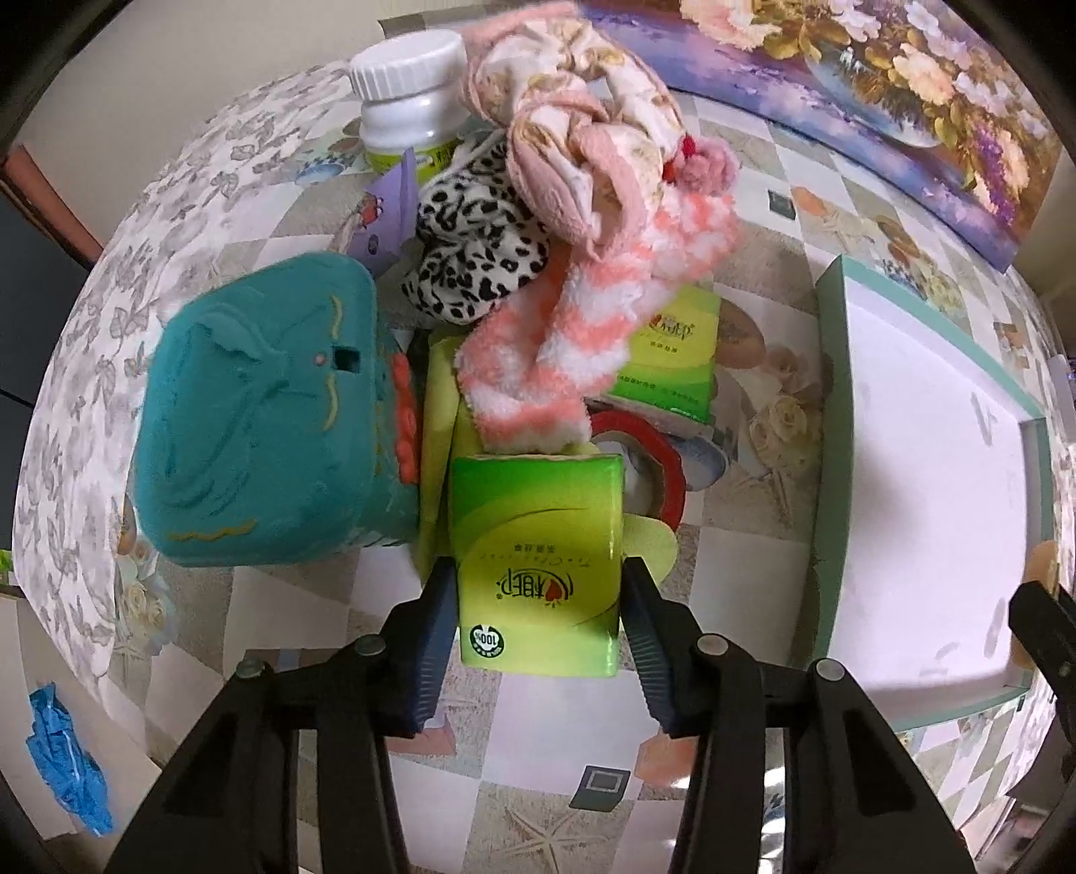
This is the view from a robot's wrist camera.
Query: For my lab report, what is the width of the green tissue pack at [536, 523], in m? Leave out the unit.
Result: 0.044
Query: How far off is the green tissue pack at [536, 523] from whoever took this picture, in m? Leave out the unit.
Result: 0.106
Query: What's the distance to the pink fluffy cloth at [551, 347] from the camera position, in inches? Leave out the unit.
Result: 4.2
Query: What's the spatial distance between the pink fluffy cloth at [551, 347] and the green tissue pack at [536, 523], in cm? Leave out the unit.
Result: 4.6
